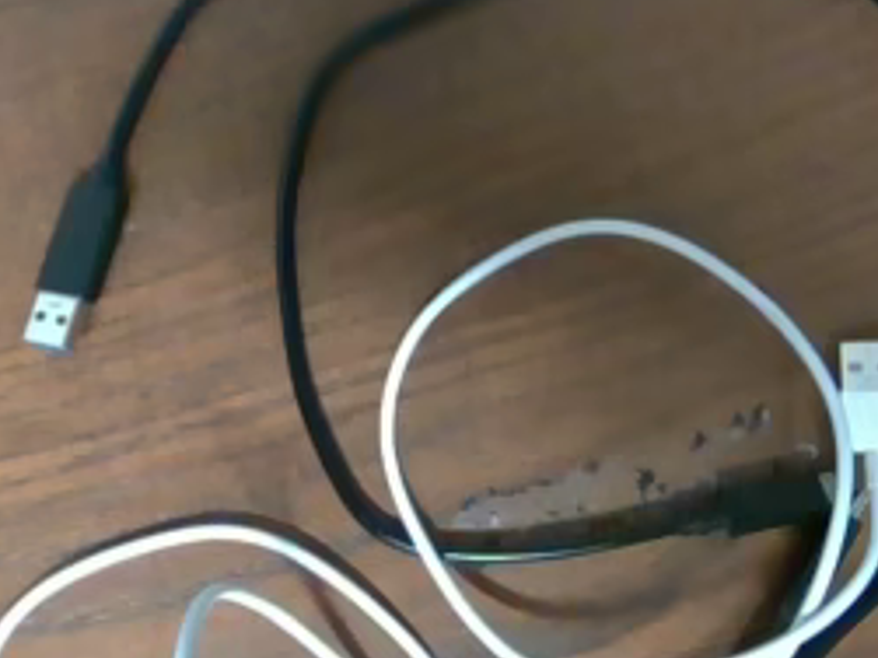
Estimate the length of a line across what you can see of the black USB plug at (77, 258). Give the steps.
True size ≈ 4.5 cm
Opposite edges: (47, 349), (107, 170)
Size in pixels = √((107 - 47)² + (349 - 170)²) = 189 px
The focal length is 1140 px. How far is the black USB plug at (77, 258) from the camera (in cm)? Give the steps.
Distance = focal length · true size / size in pixels = 1140 · 4.5 / 189 = 27.1 cm
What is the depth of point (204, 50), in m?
0.275
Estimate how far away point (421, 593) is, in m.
0.255
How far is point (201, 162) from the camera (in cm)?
27.1
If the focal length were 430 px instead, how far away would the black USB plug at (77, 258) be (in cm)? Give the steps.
Distance = focal length · true size / size in pixels = 430 · 4.5 / 189 = 10.2 cm
